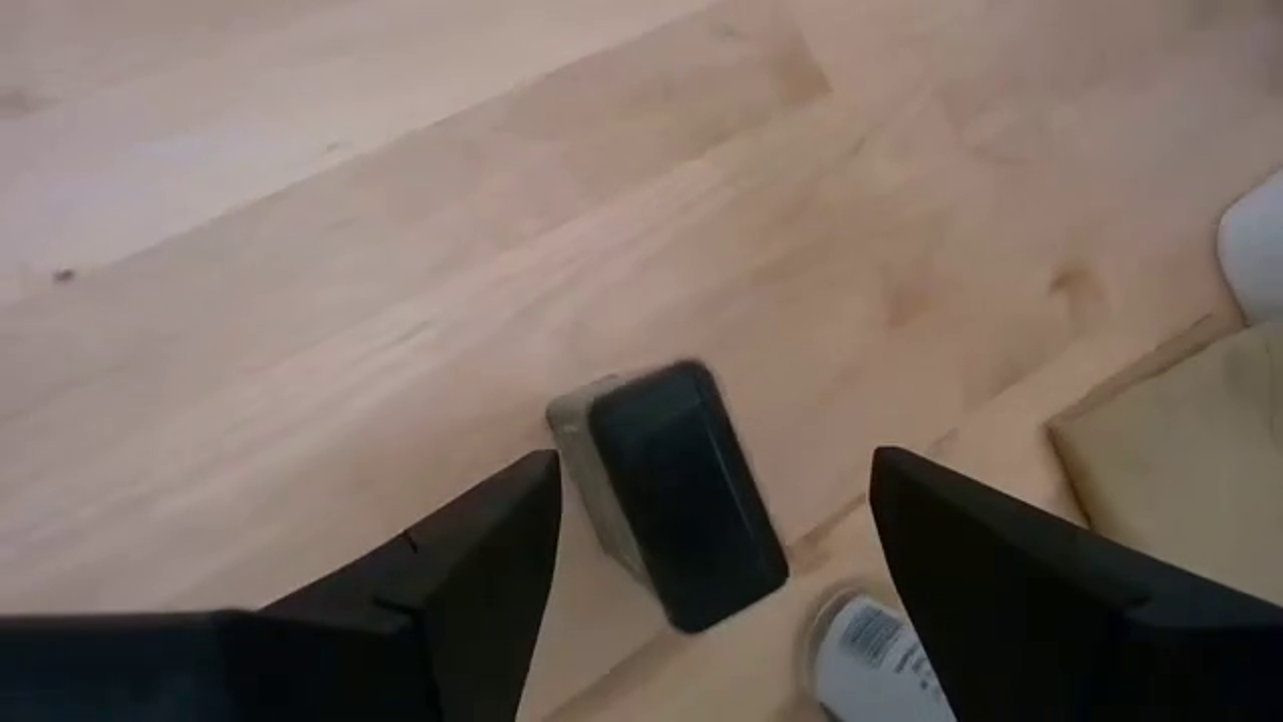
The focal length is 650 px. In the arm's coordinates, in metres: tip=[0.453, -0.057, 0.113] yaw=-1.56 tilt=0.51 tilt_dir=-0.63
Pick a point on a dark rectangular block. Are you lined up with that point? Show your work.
Dark rectangular block: at (672, 492)
Going straight down, the gripper lands at: (645, 462)
Error right in the image ≈ 0.006 m
Error up in the image ≈ -0.006 m
Image right, in the arm's axes = (cos(yaw), sin(yaw)) = (cos(-1.56), sin(-1.56)) = (0.011, -1.000)
Image up, in the arm's axes = (-sin(yaw), cos(yaw)) = (1.000, 0.011)
Move = error right × image right + error up × image up = 0.006 × (0.011, -1.000) + (-0.006) × (1.000, 0.011) = (-0.006, -0.006) m
Goal = tip + move = (0.453, -0.057) + (-0.006, -0.006) = (0.447, -0.063) m
Distance to move = √((-0.006)² + (-0.006)²) = 0.008 m
Lined up (within 0.02 m)? 0.008 < 0.02, so yes
